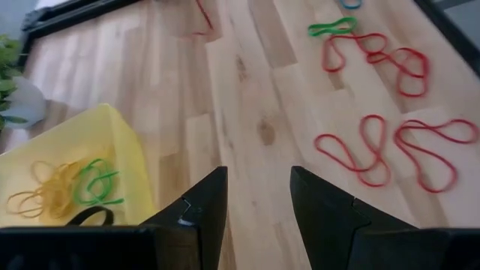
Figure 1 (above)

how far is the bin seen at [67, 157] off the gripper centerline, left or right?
Looks like 271 mm left.

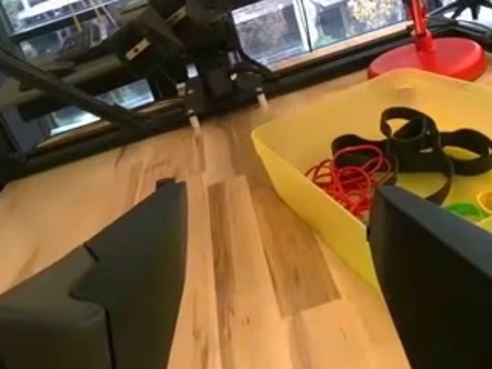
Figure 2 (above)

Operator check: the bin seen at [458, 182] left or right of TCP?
That's right.

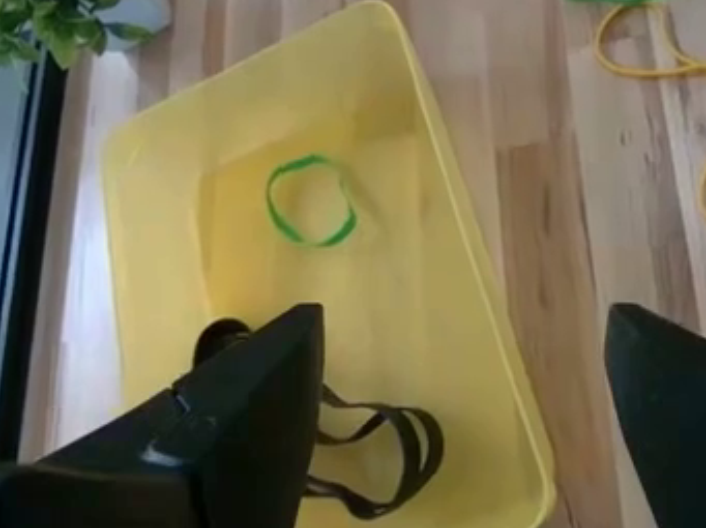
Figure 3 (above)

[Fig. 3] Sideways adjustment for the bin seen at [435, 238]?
Looks like 2 mm left.

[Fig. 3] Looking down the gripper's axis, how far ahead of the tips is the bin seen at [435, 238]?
Around 239 mm to go.

